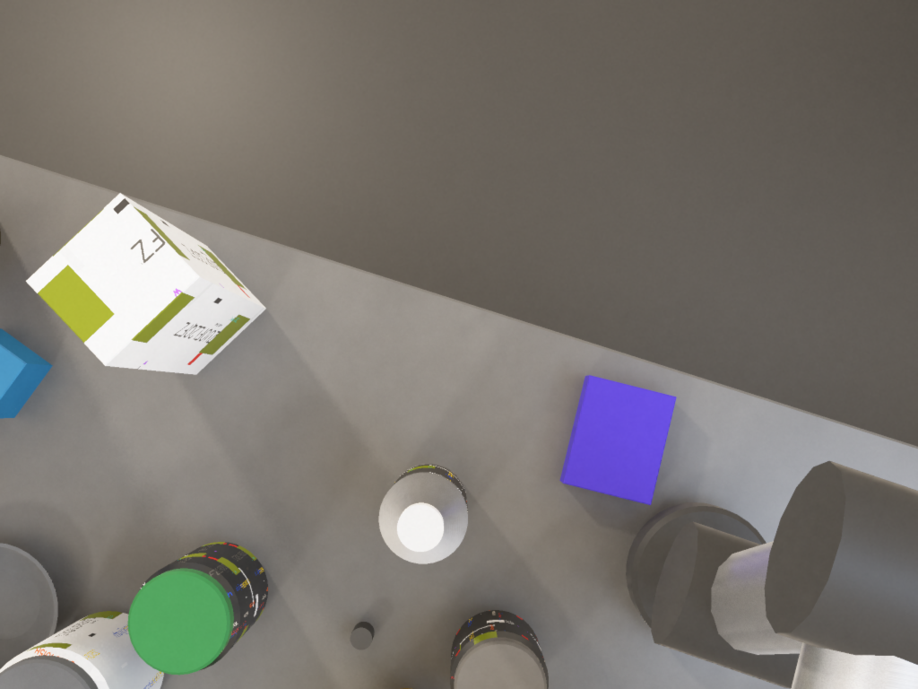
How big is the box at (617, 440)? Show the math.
Physical size ≈ 8.7 cm
Endpoints: (605, 493), (631, 385)
Size in pixels = √((631 - 605)² + (493 - 385)²) = 111 px
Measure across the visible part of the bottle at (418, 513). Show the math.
Physical size ≈ 6.0 cm
Endpoints: (379, 513), (467, 513)
Size in pixels = 467 - 379 = 88 px
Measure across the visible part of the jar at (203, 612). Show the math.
Physical size ≈ 7.4 cm
Endpoints: (161, 570), (234, 643)
Size in pixels = √((234 - 161)² + (643 - 570)²) = 103 px
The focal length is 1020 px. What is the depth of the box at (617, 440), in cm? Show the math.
Depth = focal length · physical size / size in pixels = 1020 · 8.7 / 111 = 79.9 cm
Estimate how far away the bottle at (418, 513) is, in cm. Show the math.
Depth = focal length · physical size / size in pixels = 1020 · 6.0 / 88 = 69.5 cm
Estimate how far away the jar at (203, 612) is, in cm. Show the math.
Depth = focal length · physical size / size in pixels = 1020 · 7.4 / 103 = 73.3 cm
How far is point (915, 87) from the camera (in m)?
1.68
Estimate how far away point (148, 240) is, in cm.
62.7
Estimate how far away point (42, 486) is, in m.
0.83
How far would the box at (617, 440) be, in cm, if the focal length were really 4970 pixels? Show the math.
Depth = focal length · physical size / size in pixels = 4970 · 8.7 / 111 = 389.5 cm
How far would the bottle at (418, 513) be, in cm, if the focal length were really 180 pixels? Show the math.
Depth = focal length · physical size / size in pixels = 180 · 6.0 / 88 = 12.3 cm
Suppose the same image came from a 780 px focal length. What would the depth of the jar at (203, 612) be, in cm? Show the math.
Depth = focal length · physical size / size in pixels = 780 · 7.4 / 103 = 56.0 cm
